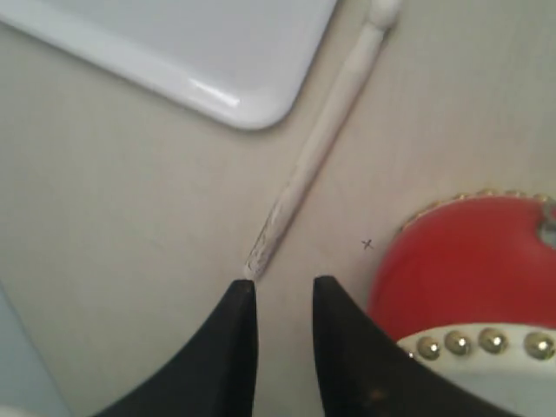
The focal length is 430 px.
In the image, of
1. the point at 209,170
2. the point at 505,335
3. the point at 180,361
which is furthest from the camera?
the point at 209,170

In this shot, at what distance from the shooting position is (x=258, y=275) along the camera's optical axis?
34.5cm

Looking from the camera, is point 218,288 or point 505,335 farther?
point 218,288

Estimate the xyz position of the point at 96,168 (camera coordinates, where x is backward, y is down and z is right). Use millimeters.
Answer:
(-328, -18, -137)

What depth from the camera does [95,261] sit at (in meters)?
0.41

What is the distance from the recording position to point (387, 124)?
9.12 inches

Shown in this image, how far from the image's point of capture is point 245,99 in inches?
9.80

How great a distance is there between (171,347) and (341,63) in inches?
14.50

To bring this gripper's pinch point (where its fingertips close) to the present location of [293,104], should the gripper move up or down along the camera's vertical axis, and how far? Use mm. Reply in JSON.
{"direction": "up", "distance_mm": 83}

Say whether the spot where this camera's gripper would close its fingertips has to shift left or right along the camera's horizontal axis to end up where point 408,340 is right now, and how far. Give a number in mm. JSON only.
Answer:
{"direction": "right", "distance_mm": 58}

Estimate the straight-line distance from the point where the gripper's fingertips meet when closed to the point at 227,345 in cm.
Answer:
3.9

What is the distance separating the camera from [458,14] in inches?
7.49

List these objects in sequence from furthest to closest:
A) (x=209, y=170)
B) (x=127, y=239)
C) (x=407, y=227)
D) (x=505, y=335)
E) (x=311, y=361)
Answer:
(x=311, y=361)
(x=127, y=239)
(x=209, y=170)
(x=407, y=227)
(x=505, y=335)

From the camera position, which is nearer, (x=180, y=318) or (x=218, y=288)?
(x=218, y=288)

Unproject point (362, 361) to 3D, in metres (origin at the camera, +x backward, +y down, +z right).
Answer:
(-0.076, 0.030, 0.015)

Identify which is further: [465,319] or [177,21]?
[177,21]

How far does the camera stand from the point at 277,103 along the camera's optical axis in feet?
0.80

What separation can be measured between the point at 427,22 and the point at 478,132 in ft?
0.20

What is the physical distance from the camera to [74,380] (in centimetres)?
61.2

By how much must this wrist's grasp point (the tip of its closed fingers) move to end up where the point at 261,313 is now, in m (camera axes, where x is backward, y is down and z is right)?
(-0.255, 0.072, -0.014)

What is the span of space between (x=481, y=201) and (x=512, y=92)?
0.06 metres

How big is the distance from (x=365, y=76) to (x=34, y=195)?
303mm

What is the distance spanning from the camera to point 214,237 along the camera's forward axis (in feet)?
1.10

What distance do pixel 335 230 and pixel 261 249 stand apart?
2.52 inches

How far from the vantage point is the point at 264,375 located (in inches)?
17.38

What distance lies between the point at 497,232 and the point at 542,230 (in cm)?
2.0

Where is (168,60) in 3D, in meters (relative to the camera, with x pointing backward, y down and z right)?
(-0.248, -0.076, -0.062)
